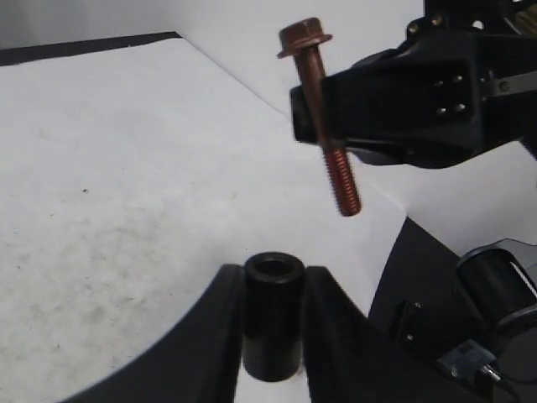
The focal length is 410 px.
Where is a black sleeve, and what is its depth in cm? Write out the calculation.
Position in the image: (273, 312)
Endpoints: (273, 381), (274, 252)
Span in the image = √((274 − 273)² + (381 − 252)²) = 129 px
Physical span ≈ 3.5 cm
Distance = focal length × physical span ÷ span in the image = 410 × 3.5 ÷ 129 = 11.1 cm
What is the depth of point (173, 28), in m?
0.88
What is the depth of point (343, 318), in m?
0.09
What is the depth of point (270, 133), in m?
0.78
